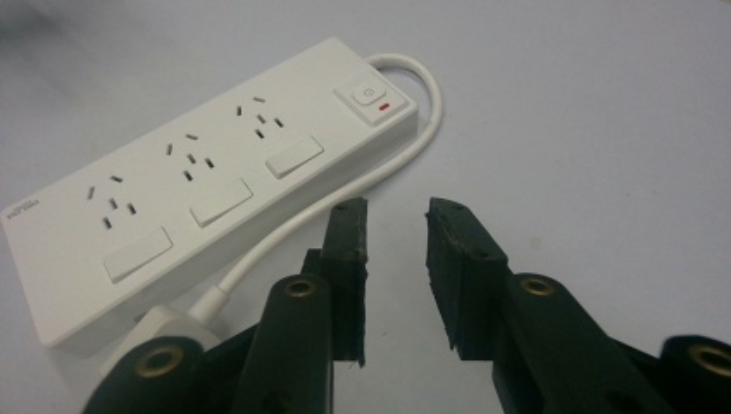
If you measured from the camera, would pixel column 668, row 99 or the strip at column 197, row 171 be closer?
the strip at column 197, row 171

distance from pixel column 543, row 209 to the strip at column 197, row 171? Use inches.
7.5 inches

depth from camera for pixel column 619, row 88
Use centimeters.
25.1 centimeters

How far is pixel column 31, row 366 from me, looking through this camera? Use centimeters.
17.7 centimeters

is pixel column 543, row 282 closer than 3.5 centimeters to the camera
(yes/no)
no

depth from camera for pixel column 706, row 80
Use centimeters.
25.2 centimeters

